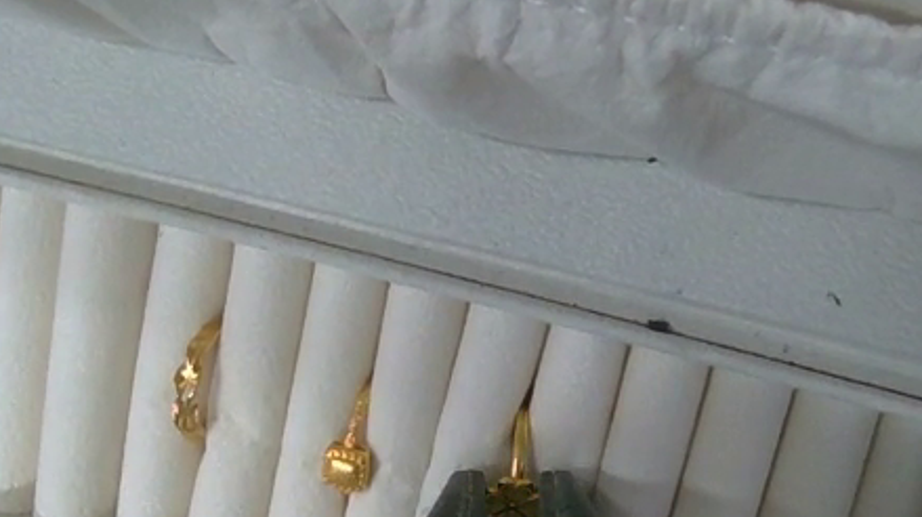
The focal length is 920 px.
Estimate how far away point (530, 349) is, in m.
0.145
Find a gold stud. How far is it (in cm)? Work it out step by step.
Location: (200, 349)
Endpoints: (186, 439), (199, 328)
Span in pixels = √((199 - 186)² + (439 - 328)²) = 112 px
Real span ≈ 1.9 cm
Depth = focal length · real span / span in pixels = 920 · 1.9 / 112 = 15.6 cm
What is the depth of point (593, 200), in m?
0.127
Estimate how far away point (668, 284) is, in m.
0.127
